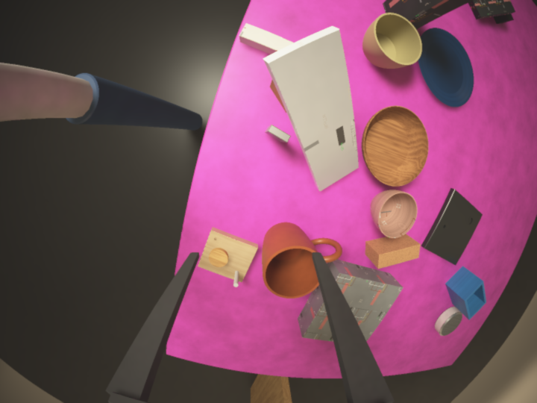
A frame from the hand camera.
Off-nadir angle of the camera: 16°
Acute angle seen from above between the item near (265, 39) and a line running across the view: 25°
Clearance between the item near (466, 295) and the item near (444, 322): 0.9 centimeters
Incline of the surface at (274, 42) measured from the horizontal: 0°
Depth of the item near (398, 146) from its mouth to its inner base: 3.3 centimeters
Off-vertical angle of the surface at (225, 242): 90°
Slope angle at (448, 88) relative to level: 0°
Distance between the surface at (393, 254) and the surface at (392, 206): 8.8 centimeters
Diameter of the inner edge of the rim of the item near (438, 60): 15.4 centimeters
